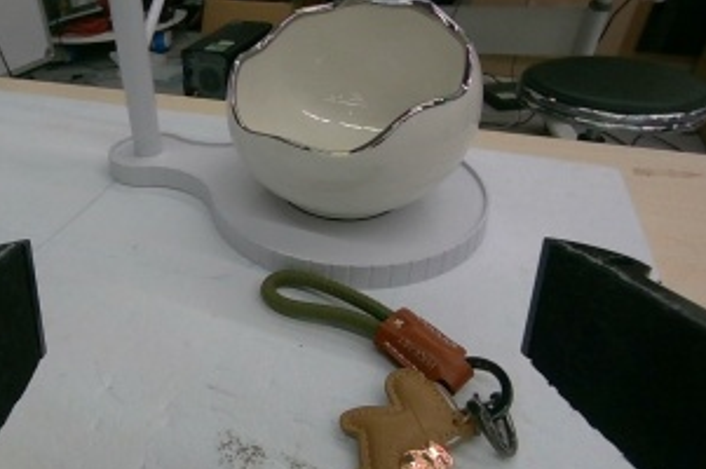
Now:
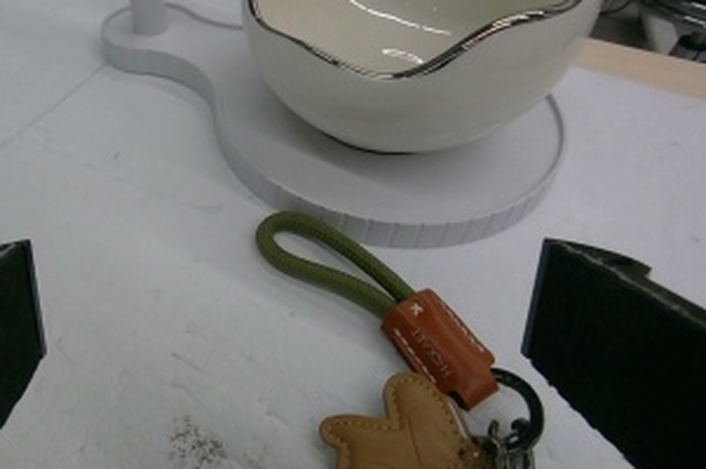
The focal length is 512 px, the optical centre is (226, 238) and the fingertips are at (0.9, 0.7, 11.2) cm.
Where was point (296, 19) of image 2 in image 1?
[270, 127]
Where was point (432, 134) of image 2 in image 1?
[385, 196]
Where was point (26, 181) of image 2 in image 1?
[62, 273]
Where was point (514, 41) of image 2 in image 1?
[429, 120]
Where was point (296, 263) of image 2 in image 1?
[297, 306]
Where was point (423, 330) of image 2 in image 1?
[407, 337]
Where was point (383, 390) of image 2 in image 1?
[384, 386]
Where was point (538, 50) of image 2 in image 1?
[447, 127]
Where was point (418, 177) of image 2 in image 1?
[382, 232]
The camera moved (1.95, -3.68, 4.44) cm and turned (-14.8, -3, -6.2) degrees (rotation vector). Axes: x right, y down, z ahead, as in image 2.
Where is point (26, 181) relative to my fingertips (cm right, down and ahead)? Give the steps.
In image 1: (62, 273)
Lens distortion: small
With the camera's turn undone = (62, 273) rotated by (14.8, 3, 6.2) degrees = (93, 123)
Shift in x = 93 - 26 = 67 px
Pixels from centre = 93 - 226 = -133 px
Depth = (focal length × move right - pixels from centre × move ahead) / shift = (512 × 1.95 - (-133) × 4.44) / 67 = (998.4 - (-590.52)) / 67 = 1588.92 / 67 = 23.7 cm
Right of the camera = (x - centre x) × depth / focal length = (26 - 226) × 23.7 / 512 = -9.3 cm
Down from the camera = (y - centre y) × depth / focal length = (181 - 238) × 23.7 / 512 = -2.6 cm
From the fingertips = (right, down, depth) - fingertips = (-9.3, -2.6, 23.7) - (0.9, 0.7, 11.2) = (-10.2, -3.3, 12.5) cm
If I closed now, would that point be between the fingertips? no
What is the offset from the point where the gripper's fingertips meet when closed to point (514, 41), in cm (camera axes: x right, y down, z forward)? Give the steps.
In image 1: (429, 120)
Lens distortion: small
With the camera's turn undone = (429, 120) rotated by (14.8, 3, 6.2) degrees = (503, -8)
Shift in y = -8 - 41 = -49 px
Pixels from centre = -8 - 238 = -246 px
Depth = (focal length × move down - pixels from centre × move ahead) / shift = (512 × (-3.68) - (-246) × 4.44) / (-49) = (-1884.16 - (-1092.24)) / (-49) = -791.92 / (-49) = 16.2 cm
Right of the camera ≈ 9.3 cm
Down from the camera ≈ -6.3 cm
From the fingertips = (right, down, depth) - fingertips = (9.3, -6.3, 16.2) - (0.9, 0.7, 11.2) = (8.4, -7.0, 5.0) cm
If I closed now, would that point be between the fingertips? no
